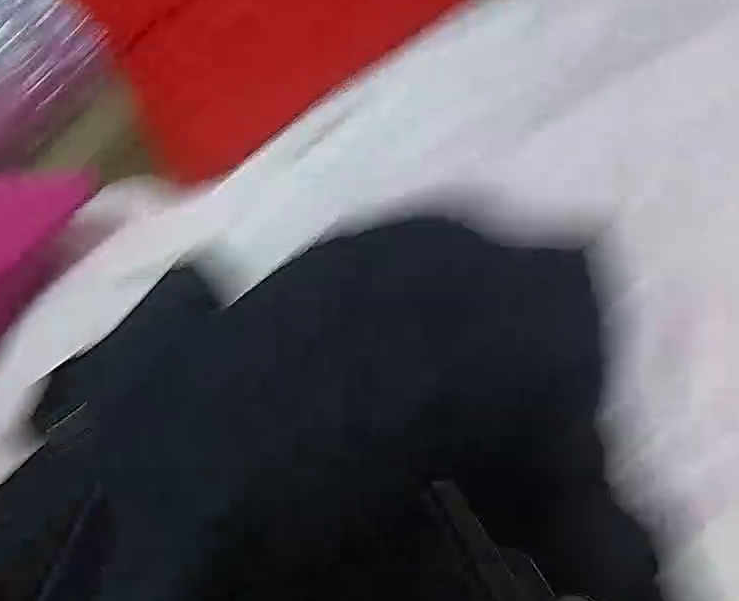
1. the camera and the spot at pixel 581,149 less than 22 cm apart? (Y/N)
N
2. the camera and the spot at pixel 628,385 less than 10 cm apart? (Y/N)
N
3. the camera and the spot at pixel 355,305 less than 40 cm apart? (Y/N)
Y
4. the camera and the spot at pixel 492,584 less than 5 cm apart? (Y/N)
N
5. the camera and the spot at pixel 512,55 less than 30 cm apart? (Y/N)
N
